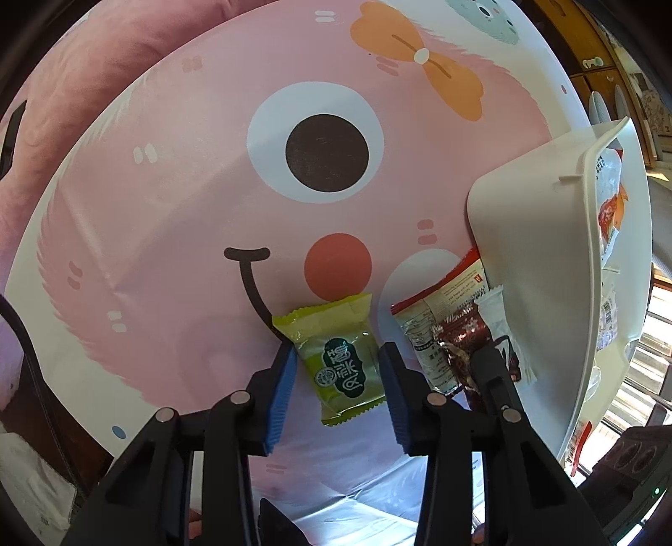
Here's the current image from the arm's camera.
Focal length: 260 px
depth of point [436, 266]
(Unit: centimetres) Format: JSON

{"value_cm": 13.7}

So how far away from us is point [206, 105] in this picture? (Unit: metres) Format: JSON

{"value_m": 0.093}

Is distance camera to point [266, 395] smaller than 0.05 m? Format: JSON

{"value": false}

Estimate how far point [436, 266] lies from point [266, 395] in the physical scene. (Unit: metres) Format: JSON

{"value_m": 0.109}

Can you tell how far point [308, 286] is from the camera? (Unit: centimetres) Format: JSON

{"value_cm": 12.4}

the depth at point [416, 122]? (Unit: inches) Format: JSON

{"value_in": 4.6}

